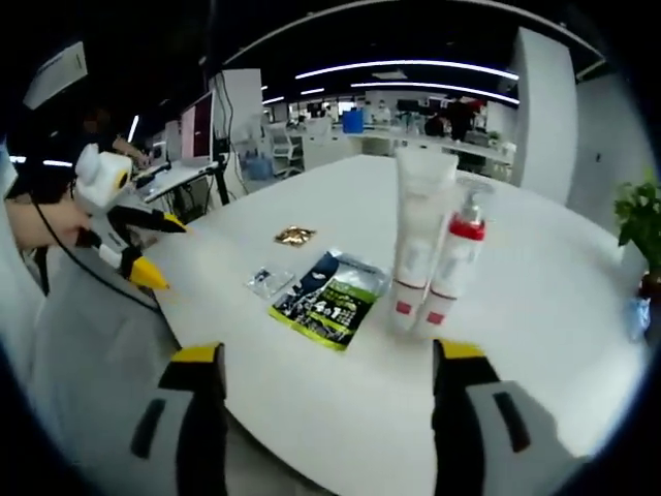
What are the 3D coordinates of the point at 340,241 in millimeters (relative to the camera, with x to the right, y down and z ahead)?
(22, -10, 399)

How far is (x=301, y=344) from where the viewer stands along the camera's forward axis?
0.223 m

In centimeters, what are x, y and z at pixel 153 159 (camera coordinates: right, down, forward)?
(-130.8, -65.0, 112.2)

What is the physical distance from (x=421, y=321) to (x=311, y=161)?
10.099 ft

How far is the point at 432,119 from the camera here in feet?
9.046

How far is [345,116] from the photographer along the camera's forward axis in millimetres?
2570

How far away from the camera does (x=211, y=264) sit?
14.29 inches

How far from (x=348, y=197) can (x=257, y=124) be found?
3989 millimetres

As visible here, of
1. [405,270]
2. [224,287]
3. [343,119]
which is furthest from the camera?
[343,119]

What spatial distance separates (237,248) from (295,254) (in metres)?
0.128

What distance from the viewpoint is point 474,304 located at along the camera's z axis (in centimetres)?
24.2

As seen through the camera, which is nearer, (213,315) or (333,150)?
(213,315)

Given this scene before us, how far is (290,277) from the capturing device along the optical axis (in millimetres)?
323

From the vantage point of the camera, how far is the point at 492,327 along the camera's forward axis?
0.205 metres

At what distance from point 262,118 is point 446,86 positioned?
4.292 metres

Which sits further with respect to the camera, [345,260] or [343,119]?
[343,119]

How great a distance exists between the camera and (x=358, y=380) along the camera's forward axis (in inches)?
7.17

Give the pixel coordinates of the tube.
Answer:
[417, 233]
